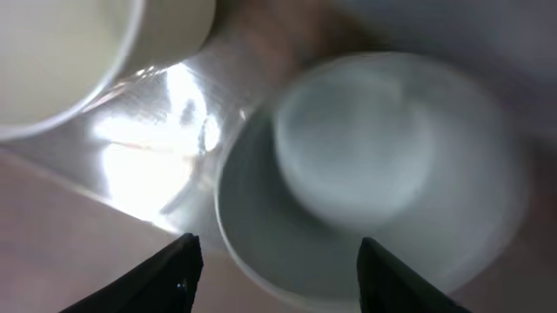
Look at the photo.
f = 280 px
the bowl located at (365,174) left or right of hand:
right
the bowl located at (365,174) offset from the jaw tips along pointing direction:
0.081 meters
